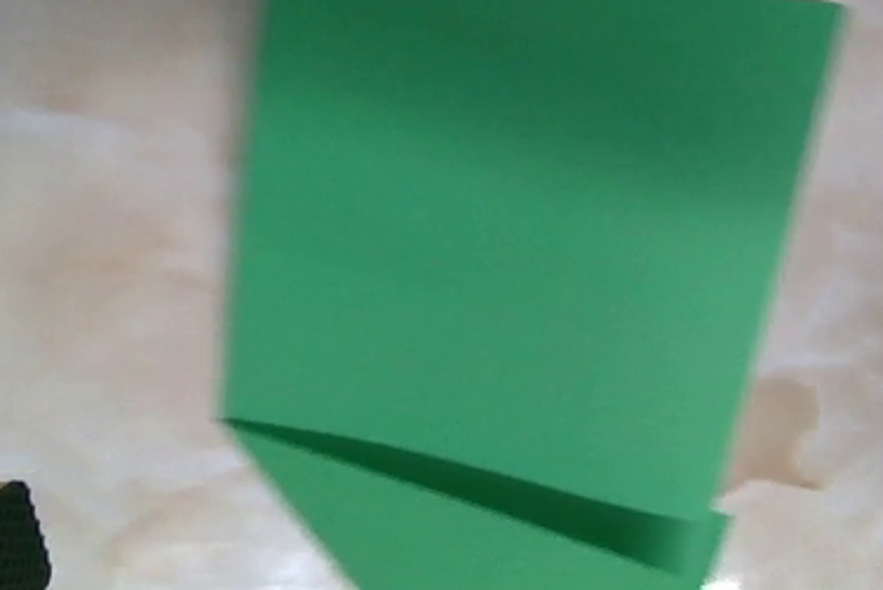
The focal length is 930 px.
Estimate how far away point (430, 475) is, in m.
0.174
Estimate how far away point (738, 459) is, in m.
0.204
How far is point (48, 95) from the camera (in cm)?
16.5
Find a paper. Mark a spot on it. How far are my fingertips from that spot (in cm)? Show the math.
Where the fingertips would meet: at (492, 535), depth ~ 9.4 cm
Paper: at (524, 217), depth ~ 16.3 cm
Forward = object depth - fingertip depth = 16.3 - 9.4 = 6.9 cm
Right of the fingertips ~ 0.6 cm
Down from the fingertips ~ -3.1 cm
Straight-line distance = sqrt(forward**2 + right**2 + down**2) = sqrt(6.9**2 + 0.6**2 + (-3.1)**2) = 7.6 cm
